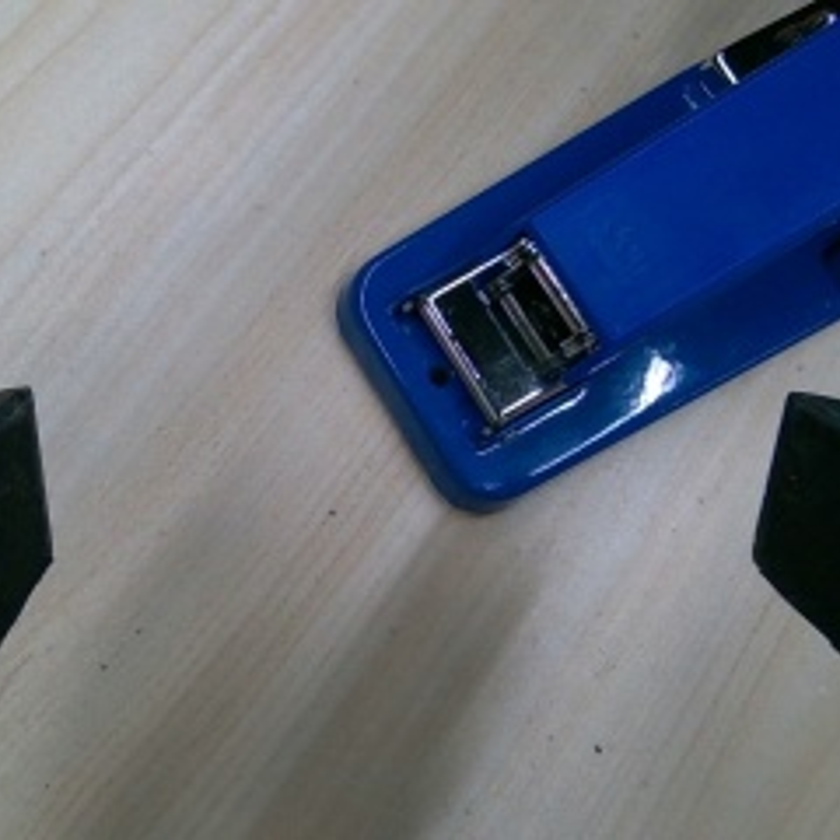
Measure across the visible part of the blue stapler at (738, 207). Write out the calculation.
Actual size: about 5.3 cm
Edges: (670, 83), (807, 331)
Size in the image = sqrt((807 - 670)^2 + (331 - 83)^2) = 283 px
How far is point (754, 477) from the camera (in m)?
0.143
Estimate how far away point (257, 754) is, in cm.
12.3
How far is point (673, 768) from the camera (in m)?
0.130
